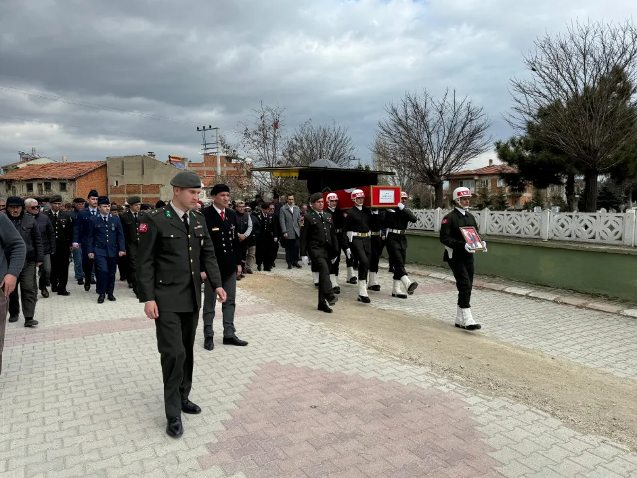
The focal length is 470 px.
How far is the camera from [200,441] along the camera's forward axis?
358cm

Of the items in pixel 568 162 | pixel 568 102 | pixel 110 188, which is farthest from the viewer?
pixel 110 188

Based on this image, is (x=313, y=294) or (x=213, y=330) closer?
(x=213, y=330)

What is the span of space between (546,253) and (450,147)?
1018 centimetres

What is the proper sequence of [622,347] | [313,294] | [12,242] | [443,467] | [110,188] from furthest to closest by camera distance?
[110,188] → [313,294] → [622,347] → [12,242] → [443,467]

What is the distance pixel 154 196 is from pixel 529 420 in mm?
59484

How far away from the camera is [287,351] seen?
19.0 feet

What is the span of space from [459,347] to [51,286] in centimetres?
906

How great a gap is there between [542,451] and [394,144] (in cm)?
1811

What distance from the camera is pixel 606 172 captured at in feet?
53.7

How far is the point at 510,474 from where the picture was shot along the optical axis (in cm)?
312

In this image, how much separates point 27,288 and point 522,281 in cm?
958

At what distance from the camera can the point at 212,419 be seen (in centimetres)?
395

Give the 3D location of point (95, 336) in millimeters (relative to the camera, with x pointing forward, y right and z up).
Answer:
(6599, -3136, -1365)

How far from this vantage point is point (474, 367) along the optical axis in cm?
523

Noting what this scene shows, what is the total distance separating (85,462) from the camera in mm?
3261

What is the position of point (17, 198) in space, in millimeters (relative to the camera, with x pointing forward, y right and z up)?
(7279, -4637, 631)

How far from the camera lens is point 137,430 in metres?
3.75

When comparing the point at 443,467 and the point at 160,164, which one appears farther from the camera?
the point at 160,164

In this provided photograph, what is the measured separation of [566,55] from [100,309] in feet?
41.5

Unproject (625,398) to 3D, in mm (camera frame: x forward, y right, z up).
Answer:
(4464, 2945, -1528)

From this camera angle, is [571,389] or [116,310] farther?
[116,310]

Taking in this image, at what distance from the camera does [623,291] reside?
8596 mm
